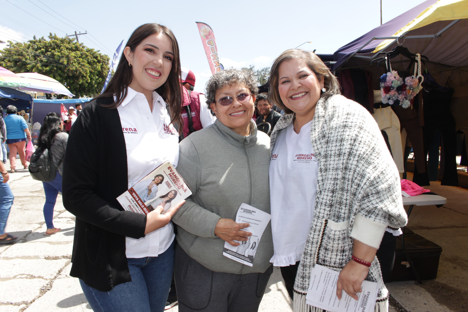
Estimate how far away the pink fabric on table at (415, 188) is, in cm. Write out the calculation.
Endpoints: (402, 194), (430, 190)
Physical size: about 34.5 cm
Apparent size = sqrt((430 - 402)^2 + (194 - 190)^2) = 28 px
Focal length: about 270 px
Distance from the camera = focal length * physical size / apparent size = 270 * 34.5 / 28 = 332.7 cm
